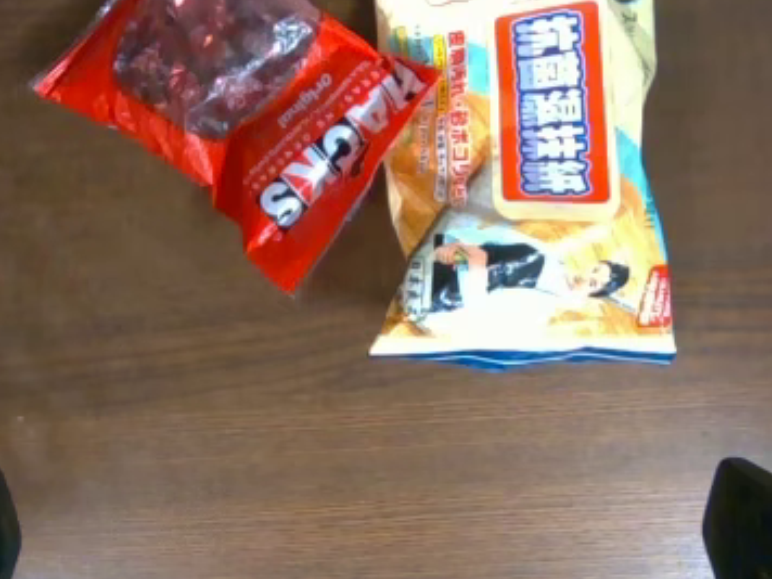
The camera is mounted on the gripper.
Prompt: Say the move that gets the fingers lined up with the snack bag @ x=213, y=66. (in inches)
Response: 2.5 inches to the left, then 0.5 inches up

Prompt: how far do the fingers have to go forward to get to the snack bag @ x=213, y=66
(in inches)
Response: 9.2 inches

